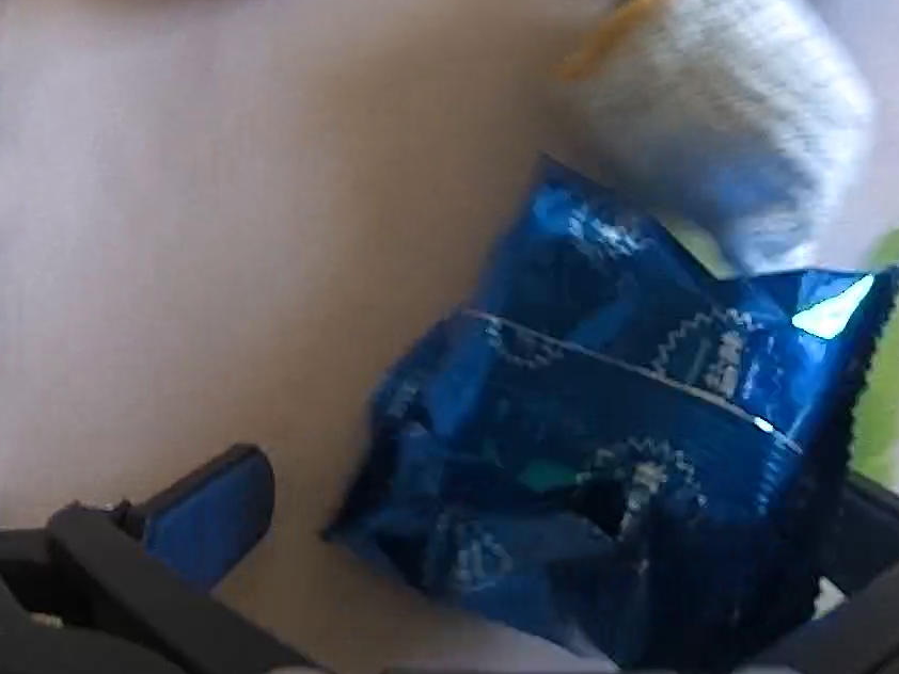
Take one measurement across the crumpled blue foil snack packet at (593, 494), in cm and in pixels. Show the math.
Physical size ≈ 6.8 cm
Endpoints: (552, 641), (667, 231)
Apparent size = √((667 - 552)² + (641 - 231)²) = 426 px
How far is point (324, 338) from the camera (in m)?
0.162
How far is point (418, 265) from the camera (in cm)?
16.9
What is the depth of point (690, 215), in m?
0.151
